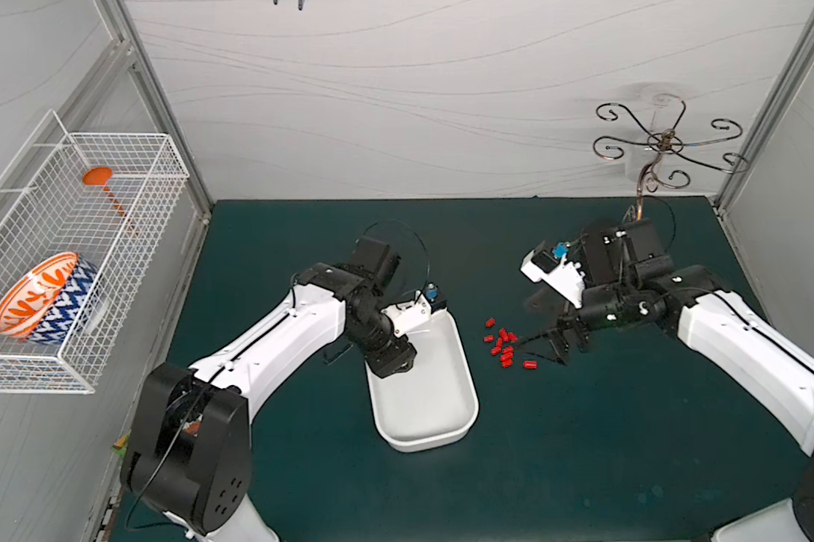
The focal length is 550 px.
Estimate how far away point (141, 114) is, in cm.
102.4
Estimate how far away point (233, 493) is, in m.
0.48
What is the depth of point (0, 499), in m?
0.69
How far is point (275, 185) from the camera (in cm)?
122.9
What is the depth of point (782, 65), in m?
1.01
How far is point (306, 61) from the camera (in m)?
1.00
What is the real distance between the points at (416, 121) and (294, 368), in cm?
68.2
